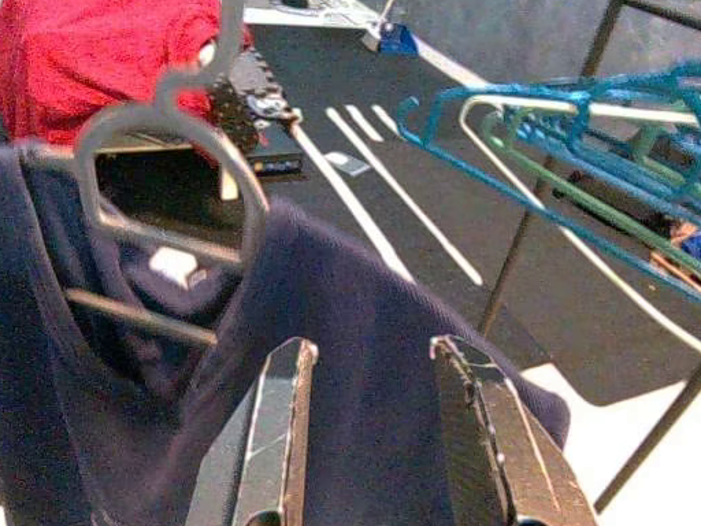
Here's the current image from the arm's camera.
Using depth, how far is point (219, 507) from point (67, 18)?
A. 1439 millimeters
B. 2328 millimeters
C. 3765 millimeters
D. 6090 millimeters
A
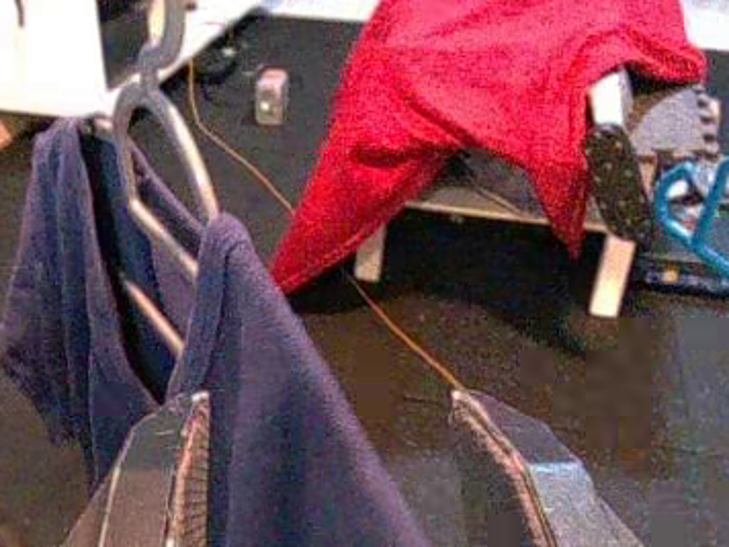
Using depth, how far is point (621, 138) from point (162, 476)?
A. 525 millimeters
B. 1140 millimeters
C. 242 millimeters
B
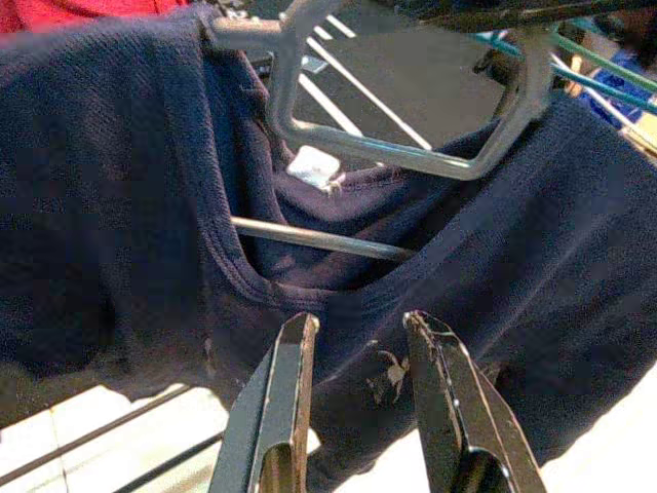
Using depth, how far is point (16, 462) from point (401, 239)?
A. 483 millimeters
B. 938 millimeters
B
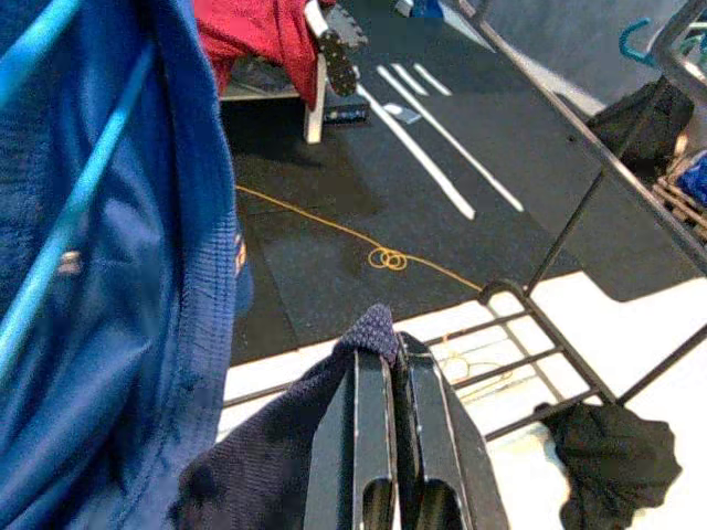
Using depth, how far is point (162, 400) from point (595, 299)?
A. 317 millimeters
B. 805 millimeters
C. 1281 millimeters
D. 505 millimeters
C
